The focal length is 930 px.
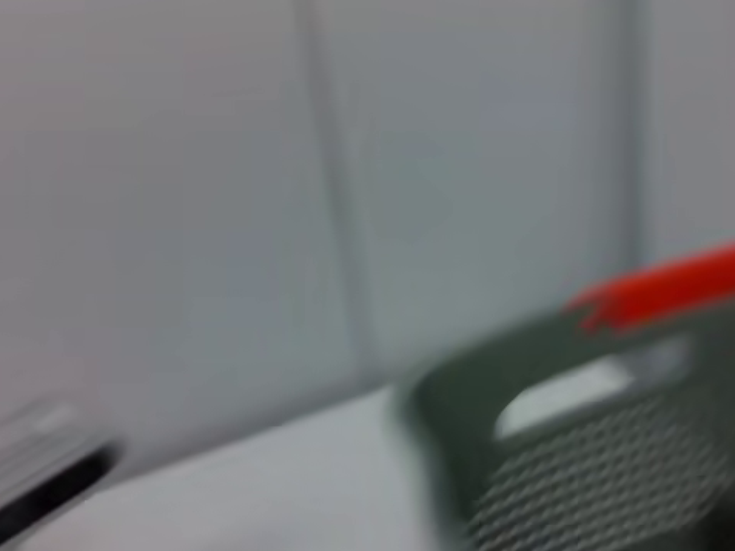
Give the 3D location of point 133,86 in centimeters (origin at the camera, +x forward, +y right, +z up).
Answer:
(66.3, -16.3, 13.1)

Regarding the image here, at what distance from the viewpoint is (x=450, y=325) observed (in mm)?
831

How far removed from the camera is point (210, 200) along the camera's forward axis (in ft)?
2.343

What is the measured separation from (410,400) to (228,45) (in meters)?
0.355

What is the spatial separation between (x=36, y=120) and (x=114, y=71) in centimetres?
6.3

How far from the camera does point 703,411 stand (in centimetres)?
51.9

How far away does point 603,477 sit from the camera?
517 millimetres

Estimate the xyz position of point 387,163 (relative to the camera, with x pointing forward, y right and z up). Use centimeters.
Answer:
(74.9, 1.6, 8.9)

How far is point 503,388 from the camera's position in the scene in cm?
47.1

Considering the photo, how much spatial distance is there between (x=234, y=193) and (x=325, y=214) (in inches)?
3.00

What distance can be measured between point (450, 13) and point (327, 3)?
0.097 metres

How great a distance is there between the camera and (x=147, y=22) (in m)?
0.649

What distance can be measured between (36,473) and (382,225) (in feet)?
1.353

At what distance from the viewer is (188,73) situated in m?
0.671

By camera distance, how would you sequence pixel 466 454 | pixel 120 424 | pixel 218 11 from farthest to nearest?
pixel 120 424 → pixel 218 11 → pixel 466 454

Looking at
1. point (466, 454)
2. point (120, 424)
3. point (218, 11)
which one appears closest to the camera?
point (466, 454)

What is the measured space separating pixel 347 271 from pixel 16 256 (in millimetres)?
254

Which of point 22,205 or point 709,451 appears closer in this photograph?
point 709,451

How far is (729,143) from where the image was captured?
68.8 centimetres

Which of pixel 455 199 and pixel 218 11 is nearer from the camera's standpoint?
pixel 218 11

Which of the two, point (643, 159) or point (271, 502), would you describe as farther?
point (643, 159)

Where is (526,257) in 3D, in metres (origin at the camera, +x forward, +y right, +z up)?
(0.827, 0.141, 0.016)

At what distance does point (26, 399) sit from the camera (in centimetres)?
72.5
